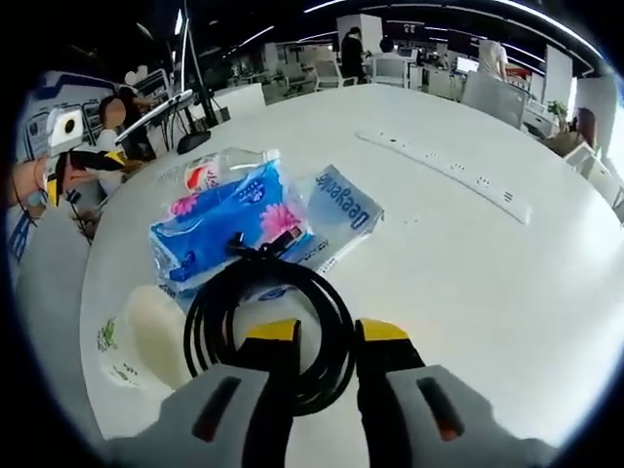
- what's the real distance point (287, 72) to point (308, 254)
[millimeters] No need to be exact. Write numbers in words.
- five thousand eighty-six millimetres
- Need the camera-distance difference: point (448, 132) minus point (308, 254). [millimeters] No need to be exact. Write numbers in words.
- one hundred eighty-two millimetres
- From the camera, how far is point (287, 72) in millimeters? No need to be exact. Write numbers in words.
- three thousand six hundred ninety-seven millimetres
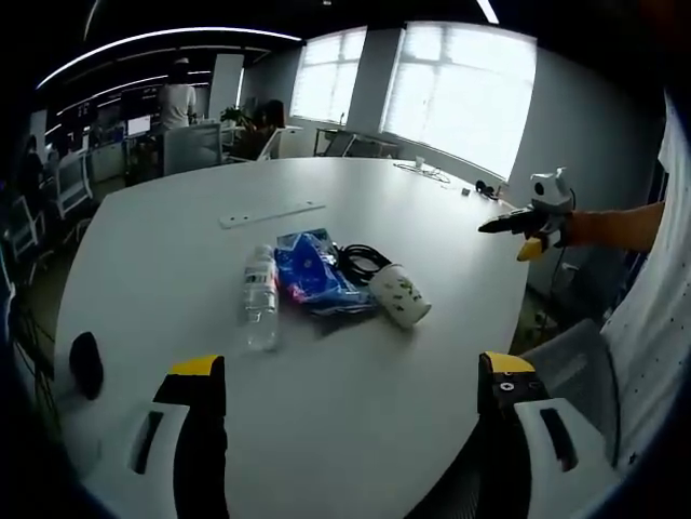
- what's the real distance point (286, 103) to point (238, 156)
[millimeters] No need to be exact. Write numbers in words.
- three thousand two hundred seventeen millimetres
- Need the camera-distance difference: point (286, 103) minus point (482, 216). [millimeters] No need to be exact. Write numbers in words.
- two thousand nine hundred ninety-four millimetres
- From the camera, how far is point (189, 248) in millimeters? No need to be exact. Write numbers in words.
- three hundred seventy-five millimetres
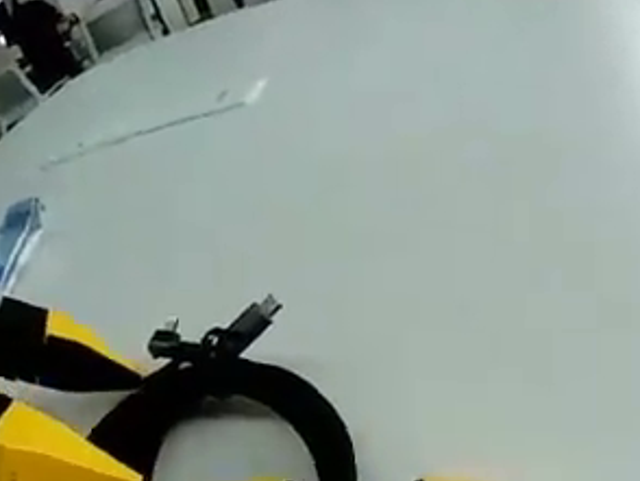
- what's the real distance point (386, 51) to point (554, 57)
[millimeters] No need to be exact. Write numbers in words.
- one hundred sixty-one millimetres
- Need the camera-distance difference: point (364, 55) minus point (51, 299). [millimeters] No need to be exact. Write numbers in words.
- one hundred fifty-six millimetres
- From the camera, how far is point (554, 57) in millimeters? No need to be exact. Write numbers in words.
- three hundred twenty millimetres
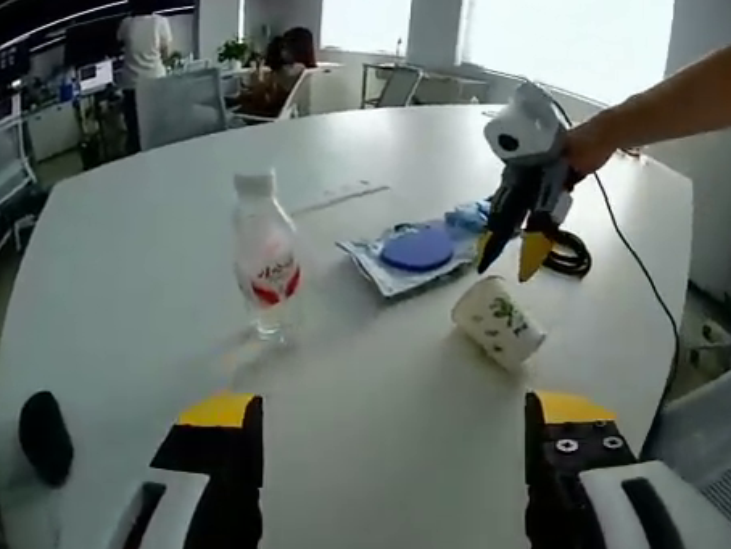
- what's the real distance point (251, 181) to point (611, 306)
[millimeters] No need to be exact. Write numbers in words.
- four hundred seventy-three millimetres
- Need the camera-distance difference: point (611, 306) minus point (351, 350). [millimeters] No need to be exact. Write numbers in words.
- fifty-two millimetres
- From the camera, how far is point (625, 7) in millimeters? No need to be exact. Write numbers in words.
- one thousand two hundred thirteen millimetres
